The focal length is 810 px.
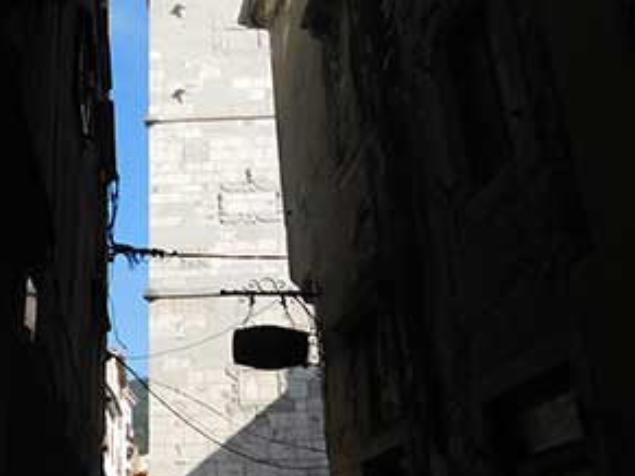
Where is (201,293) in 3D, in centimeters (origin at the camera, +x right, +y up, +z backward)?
(-265, -128, -1835)

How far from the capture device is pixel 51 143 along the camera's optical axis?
17.2ft

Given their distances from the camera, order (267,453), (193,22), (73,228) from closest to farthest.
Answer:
(73,228) → (267,453) → (193,22)

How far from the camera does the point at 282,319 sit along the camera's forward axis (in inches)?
739

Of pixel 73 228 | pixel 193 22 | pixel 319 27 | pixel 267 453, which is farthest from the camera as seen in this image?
pixel 193 22

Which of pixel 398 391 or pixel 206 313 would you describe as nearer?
pixel 398 391

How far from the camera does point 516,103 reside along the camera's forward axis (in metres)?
5.32

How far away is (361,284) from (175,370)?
418 inches

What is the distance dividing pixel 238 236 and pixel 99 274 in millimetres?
8644

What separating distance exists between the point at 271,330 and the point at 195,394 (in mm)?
9770

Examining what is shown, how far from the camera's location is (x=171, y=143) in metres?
19.8

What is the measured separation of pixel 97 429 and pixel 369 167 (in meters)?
6.08

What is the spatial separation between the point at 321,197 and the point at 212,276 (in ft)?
30.8

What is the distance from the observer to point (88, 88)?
26.8ft

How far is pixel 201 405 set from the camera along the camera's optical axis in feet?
58.2

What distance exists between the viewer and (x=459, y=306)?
6120 millimetres

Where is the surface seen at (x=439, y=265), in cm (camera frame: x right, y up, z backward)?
(94, -22, -647)

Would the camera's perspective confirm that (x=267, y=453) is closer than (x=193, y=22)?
Yes

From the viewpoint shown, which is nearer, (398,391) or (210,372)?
(398,391)

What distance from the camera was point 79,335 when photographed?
27.2 ft

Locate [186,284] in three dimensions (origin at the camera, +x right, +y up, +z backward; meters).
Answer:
(-3.03, -1.09, -18.52)

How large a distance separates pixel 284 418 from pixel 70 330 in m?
11.5

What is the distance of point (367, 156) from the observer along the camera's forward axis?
8053 mm
